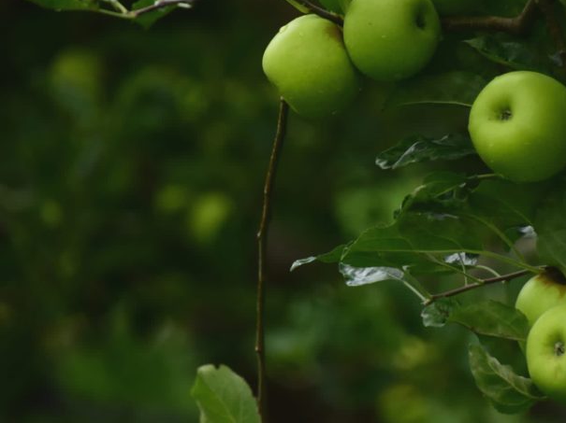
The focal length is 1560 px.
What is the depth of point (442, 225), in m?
0.99
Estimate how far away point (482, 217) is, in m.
1.00
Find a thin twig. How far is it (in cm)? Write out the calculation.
Position in the image: (263, 256)
Opposite edges: (260, 413), (280, 99)
Size in pixels = √((280 − 260)² + (413 − 99)²) = 315 px
Actual size ≈ 21.5 cm
Distance from the camera = focal length × actual size / size in pixels = 1560 × 21.5 / 315 = 106.5 cm
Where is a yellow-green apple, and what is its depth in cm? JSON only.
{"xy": [525, 126], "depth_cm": 93.2}
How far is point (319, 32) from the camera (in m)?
0.99
